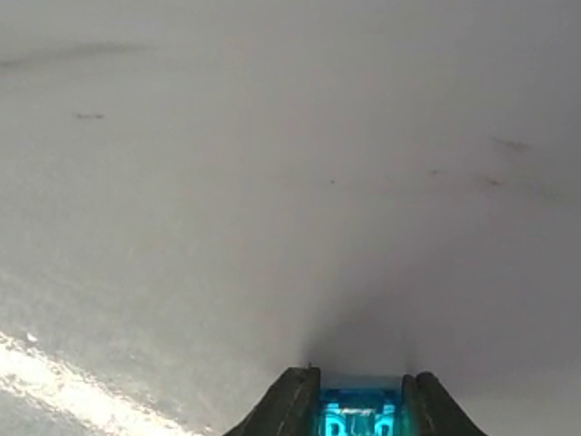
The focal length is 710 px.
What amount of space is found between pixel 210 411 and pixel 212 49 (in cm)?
7.7

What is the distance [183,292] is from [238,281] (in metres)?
0.01

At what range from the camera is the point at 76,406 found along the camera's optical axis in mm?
162

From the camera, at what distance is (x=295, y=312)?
0.15 meters

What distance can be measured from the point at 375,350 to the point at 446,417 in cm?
4.5

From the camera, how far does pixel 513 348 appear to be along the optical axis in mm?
148

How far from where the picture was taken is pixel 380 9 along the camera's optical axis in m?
0.13

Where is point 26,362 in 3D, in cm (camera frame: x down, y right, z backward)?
(3.2, -5.8, -16.1)

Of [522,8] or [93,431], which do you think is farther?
[93,431]

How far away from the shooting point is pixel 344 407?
0.15 metres

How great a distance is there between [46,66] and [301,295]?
0.216ft

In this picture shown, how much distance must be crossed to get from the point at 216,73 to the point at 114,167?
0.091 ft

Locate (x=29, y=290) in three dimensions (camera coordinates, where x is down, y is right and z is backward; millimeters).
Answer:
(16, -55, -156)

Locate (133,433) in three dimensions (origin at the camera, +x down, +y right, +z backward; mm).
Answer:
(49, -36, -163)

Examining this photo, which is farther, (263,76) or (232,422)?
(232,422)

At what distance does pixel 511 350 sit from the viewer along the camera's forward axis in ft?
0.49

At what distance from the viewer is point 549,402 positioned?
151 millimetres

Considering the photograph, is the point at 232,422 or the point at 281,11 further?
the point at 232,422

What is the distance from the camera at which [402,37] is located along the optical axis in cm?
13.5

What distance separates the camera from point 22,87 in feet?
0.47

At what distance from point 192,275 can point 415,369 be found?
0.170ft
